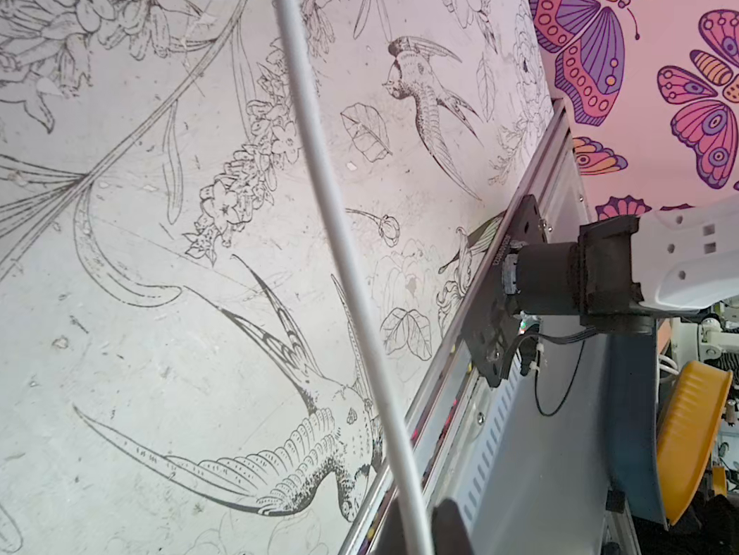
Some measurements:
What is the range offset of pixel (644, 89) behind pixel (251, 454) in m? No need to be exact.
0.32 m
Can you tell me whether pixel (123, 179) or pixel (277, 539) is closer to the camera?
pixel (123, 179)
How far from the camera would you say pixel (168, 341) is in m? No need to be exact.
0.20 m
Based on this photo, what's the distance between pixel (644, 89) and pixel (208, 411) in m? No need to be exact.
0.60 m
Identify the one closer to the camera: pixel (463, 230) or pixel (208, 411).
pixel (208, 411)
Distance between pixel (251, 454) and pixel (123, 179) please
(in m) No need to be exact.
0.12 m
